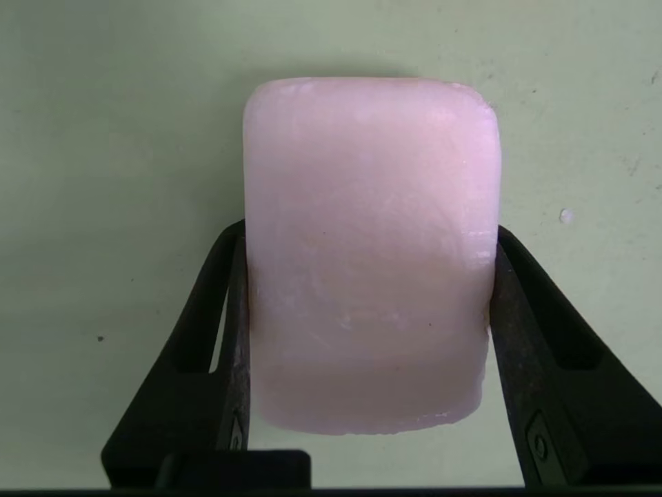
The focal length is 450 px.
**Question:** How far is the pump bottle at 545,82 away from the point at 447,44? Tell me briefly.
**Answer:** I can't answer that: there isn't a pump bottle in the photo.

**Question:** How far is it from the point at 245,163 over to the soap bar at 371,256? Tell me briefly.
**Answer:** The Euclidean distance from the point at 245,163 to the soap bar at 371,256 measures 35 millimeters.

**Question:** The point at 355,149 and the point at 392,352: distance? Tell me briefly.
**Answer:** The point at 392,352 lies at a distance from the point at 355,149 of about 47 millimeters.

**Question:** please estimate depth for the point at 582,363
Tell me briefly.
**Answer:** From where the picture was taken, the point at 582,363 is about 79 millimeters away.

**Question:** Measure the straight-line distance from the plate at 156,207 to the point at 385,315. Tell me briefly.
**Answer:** I don't see any plate in this image.

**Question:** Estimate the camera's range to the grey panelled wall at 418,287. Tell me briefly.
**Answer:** This image doesn't seem to have a grey panelled wall in it.

